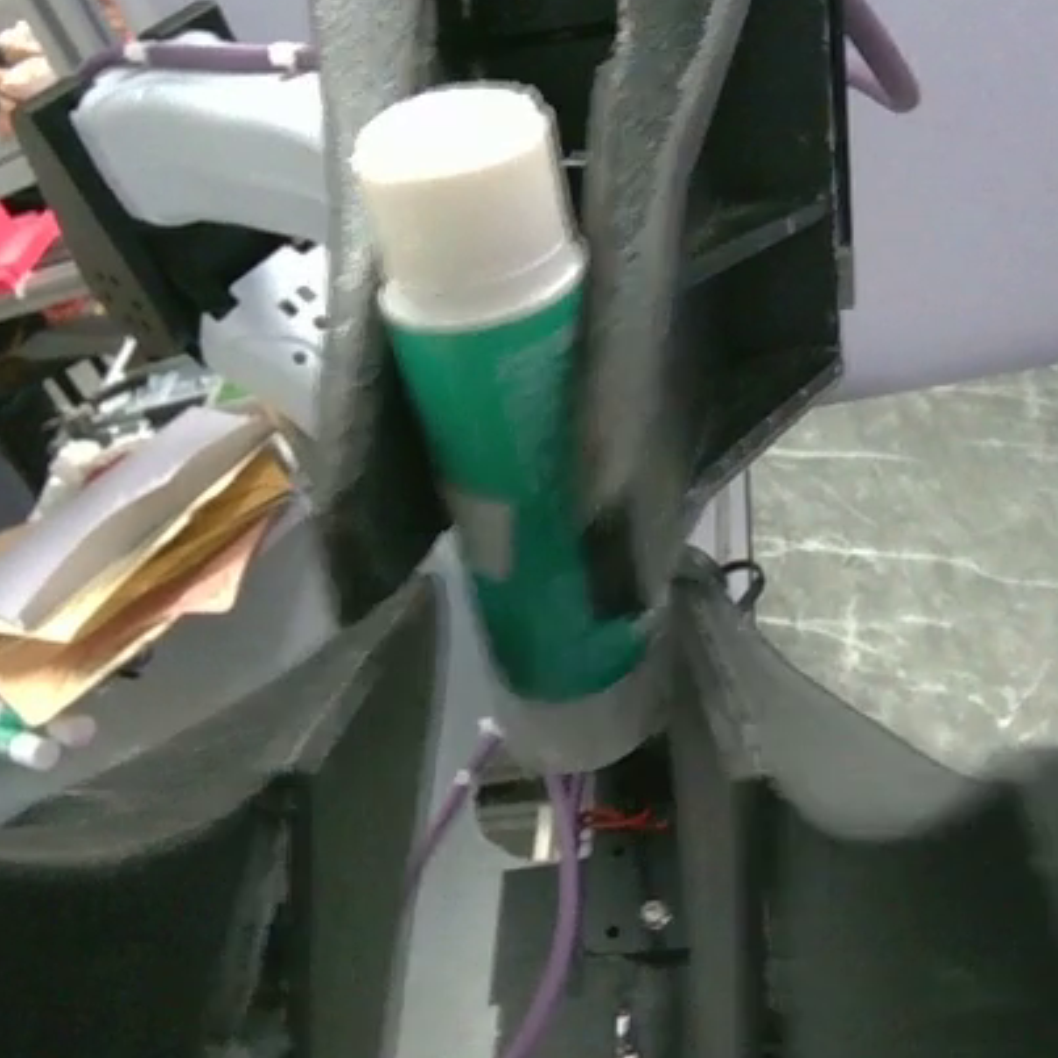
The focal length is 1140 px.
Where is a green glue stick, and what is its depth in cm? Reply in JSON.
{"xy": [455, 158], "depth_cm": 9.8}
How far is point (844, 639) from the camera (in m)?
0.612
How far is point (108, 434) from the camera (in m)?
0.990
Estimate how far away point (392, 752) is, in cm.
11.5
